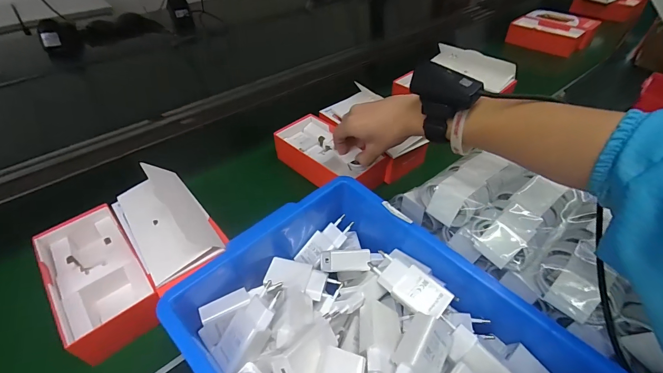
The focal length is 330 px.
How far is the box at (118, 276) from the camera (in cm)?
39.4
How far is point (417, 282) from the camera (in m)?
0.312
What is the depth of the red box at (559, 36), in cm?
92.5
